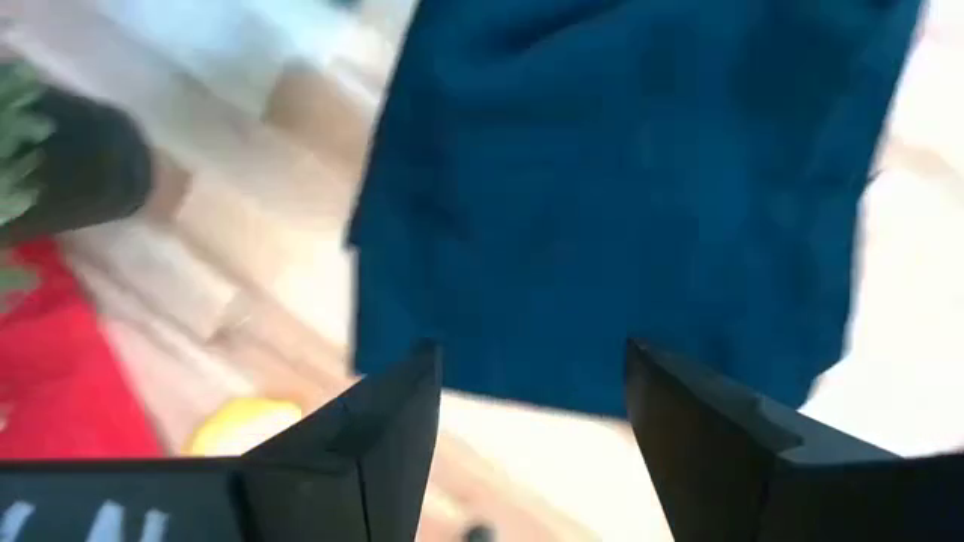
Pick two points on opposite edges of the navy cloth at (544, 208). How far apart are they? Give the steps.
True span ≈ 22.2 cm
Opposite edges: (357, 208), (856, 208)
Apparent span = 856 − 357 = 499 px
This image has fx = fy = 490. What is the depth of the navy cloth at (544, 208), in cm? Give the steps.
Distance from the camera = focal length × true span ÷ apparent span = 490 × 22.2 ÷ 499 = 21.8 cm
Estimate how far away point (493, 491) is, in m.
0.262
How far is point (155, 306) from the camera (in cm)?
27.9
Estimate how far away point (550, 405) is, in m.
0.246
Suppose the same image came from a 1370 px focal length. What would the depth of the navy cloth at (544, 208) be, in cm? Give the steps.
Distance from the camera = focal length × true span ÷ apparent span = 1370 × 22.2 ÷ 499 = 60.9 cm
